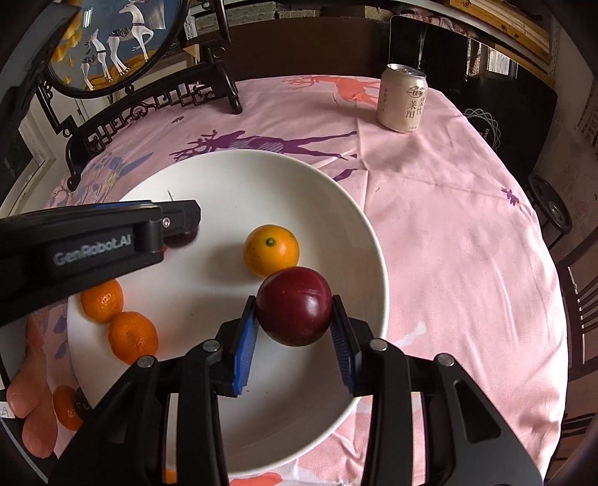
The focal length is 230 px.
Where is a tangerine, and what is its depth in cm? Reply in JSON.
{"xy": [271, 250], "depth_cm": 13.3}
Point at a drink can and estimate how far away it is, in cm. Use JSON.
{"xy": [403, 86], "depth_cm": 20.9}
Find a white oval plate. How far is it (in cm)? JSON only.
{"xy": [293, 402], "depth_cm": 10.8}
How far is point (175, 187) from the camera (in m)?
0.198
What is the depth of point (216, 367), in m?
0.069
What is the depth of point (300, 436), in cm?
8.5
